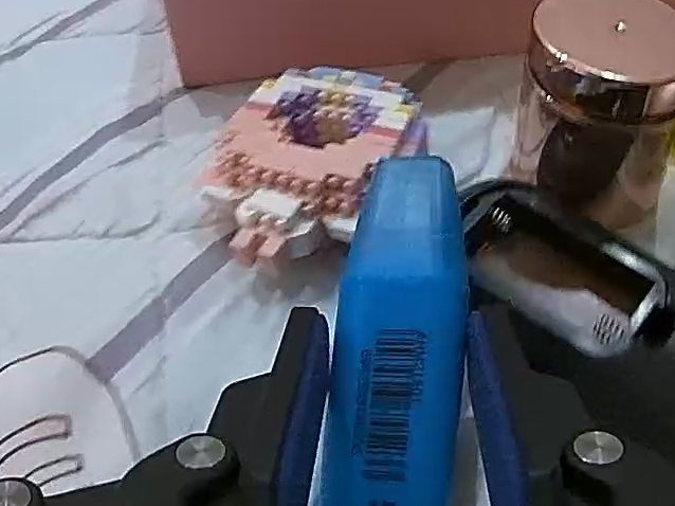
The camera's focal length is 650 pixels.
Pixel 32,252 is 0.0 centimeters above the table.
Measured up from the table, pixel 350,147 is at 2.0 centimeters.
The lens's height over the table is 13.2 centimeters.
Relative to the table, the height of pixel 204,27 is 2.0 centimeters.
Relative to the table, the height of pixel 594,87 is 4.1 centimeters.
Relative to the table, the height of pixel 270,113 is 2.0 centimeters.
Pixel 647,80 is 4.5 centimeters above the table.
